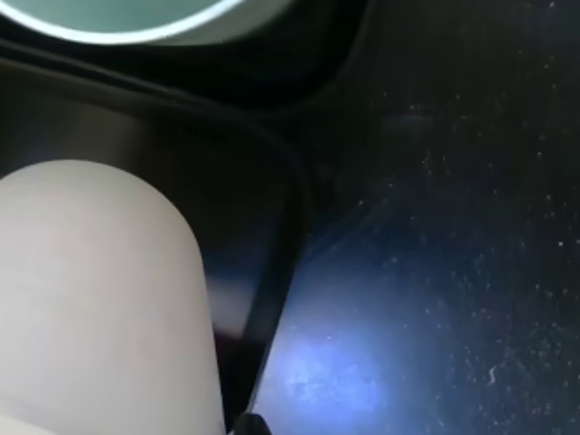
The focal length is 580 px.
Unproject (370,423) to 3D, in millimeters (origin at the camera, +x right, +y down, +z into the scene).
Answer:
(24, 62, 175)

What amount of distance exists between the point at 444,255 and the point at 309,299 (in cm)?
4.0

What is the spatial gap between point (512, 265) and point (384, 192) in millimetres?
40

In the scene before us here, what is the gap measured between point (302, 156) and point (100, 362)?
0.104 metres

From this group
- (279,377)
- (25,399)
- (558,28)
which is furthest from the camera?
(279,377)

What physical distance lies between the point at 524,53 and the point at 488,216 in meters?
0.042

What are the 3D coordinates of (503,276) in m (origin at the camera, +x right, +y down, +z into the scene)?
(0.058, 0.016, 0.165)

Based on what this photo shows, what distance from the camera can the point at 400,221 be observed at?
16.4 cm

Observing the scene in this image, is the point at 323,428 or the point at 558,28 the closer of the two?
the point at 558,28

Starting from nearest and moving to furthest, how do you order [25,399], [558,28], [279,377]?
1. [25,399]
2. [558,28]
3. [279,377]

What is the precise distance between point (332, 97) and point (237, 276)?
5.8 cm

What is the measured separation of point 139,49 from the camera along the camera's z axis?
0.161 m

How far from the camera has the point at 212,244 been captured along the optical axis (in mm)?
169

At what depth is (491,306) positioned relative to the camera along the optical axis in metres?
0.167

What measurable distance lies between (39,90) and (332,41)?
3.40 inches

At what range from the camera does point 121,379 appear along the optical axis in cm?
7.0

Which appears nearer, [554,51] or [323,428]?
[554,51]

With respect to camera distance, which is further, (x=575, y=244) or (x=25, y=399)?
(x=575, y=244)

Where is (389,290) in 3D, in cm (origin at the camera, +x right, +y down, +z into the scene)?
(2.8, 2.1, 16.8)

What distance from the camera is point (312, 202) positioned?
0.540 feet

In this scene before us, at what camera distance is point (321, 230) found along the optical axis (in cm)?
16.6

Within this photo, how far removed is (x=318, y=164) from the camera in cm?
16.3

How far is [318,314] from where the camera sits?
17.0cm
